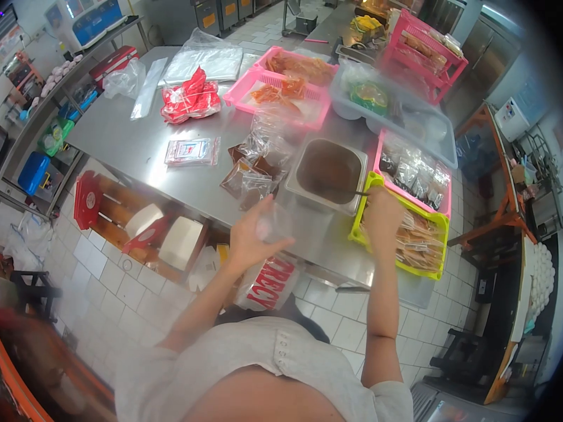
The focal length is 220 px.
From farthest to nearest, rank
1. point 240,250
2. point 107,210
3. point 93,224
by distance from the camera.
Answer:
1. point 107,210
2. point 93,224
3. point 240,250

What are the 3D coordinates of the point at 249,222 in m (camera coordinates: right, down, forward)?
(-0.053, 0.019, 0.357)

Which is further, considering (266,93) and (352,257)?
(266,93)

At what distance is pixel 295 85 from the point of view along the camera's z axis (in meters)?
0.606

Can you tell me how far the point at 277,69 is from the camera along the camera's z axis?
663 mm

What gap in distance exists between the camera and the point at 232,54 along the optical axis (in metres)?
0.692

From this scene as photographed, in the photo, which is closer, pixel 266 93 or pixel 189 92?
pixel 189 92

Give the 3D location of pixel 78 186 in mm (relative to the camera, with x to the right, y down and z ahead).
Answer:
(-862, -119, 620)

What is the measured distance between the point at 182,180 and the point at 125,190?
1.428 ft

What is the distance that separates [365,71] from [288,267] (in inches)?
28.12

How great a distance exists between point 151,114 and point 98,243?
1110 millimetres

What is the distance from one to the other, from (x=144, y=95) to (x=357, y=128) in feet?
2.526

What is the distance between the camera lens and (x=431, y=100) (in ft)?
2.118

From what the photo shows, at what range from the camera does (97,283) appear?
0.979 meters

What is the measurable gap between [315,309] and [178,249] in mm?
864

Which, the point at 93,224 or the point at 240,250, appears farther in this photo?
the point at 93,224

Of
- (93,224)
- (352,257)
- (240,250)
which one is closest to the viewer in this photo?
(240,250)

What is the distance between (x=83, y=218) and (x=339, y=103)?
110.3cm

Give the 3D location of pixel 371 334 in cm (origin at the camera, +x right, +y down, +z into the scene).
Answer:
(17.6, 22.9, 33.8)

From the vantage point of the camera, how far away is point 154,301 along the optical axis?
1.078 metres

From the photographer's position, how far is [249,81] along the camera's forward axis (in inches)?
24.54

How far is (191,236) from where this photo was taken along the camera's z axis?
2.582ft

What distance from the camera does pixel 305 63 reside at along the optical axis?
2.201ft
